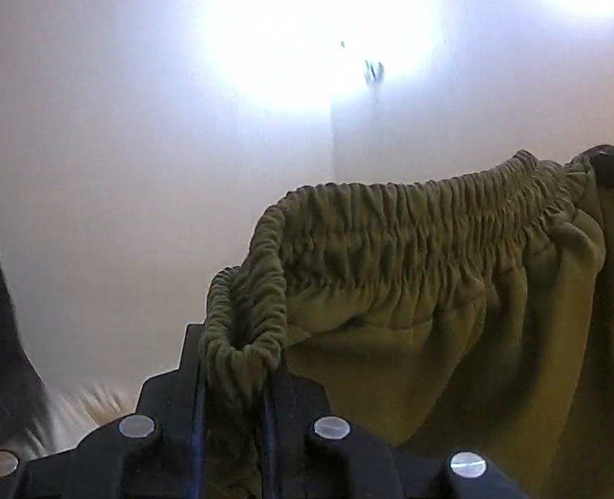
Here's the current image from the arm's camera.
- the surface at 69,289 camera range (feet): 5
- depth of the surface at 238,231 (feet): 6
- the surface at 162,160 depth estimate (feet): 6
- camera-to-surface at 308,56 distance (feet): 7
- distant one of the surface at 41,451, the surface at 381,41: surface at 381,41
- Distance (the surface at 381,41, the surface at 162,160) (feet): 3
